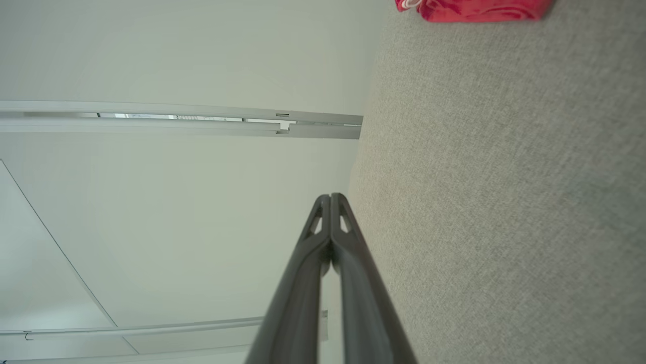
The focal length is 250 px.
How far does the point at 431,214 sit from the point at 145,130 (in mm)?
649

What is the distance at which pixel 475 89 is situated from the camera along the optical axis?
153mm

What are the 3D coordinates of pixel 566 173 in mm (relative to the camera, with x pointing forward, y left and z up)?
(104, -105, 3)

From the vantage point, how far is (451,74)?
0.17 metres

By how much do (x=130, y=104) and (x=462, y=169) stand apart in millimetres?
672

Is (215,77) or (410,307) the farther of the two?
(215,77)

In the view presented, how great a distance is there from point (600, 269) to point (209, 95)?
64.9 centimetres

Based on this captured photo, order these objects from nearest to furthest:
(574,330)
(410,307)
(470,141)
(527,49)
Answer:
1. (574,330)
2. (527,49)
3. (470,141)
4. (410,307)

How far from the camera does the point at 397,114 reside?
25.3 centimetres

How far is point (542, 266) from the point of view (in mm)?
112

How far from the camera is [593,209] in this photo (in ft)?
0.31

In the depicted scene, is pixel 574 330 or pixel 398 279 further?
pixel 398 279

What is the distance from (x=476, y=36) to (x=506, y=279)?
143mm

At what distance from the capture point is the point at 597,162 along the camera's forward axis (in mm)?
93

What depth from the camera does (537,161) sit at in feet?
0.38

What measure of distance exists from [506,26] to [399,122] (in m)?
0.12

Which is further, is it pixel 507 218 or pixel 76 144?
pixel 76 144

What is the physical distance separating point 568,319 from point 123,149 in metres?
0.78

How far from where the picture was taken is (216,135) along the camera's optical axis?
0.61 meters

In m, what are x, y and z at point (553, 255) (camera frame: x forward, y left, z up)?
(0.107, -0.103, -0.033)

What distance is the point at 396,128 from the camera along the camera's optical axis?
0.25 m

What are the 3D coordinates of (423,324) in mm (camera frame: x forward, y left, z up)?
(201, -82, -117)

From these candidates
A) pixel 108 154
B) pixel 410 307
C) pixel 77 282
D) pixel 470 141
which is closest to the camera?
pixel 470 141
